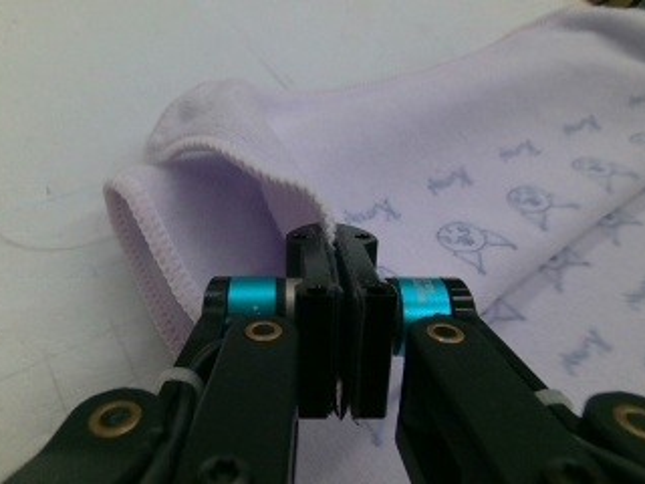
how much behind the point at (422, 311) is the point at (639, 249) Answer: 0.135 metres
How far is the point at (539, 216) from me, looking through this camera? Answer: 0.195 metres
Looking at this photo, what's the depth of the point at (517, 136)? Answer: 0.218 metres
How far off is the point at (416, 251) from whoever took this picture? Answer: 0.171 metres
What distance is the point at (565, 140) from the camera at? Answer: 0.227 metres
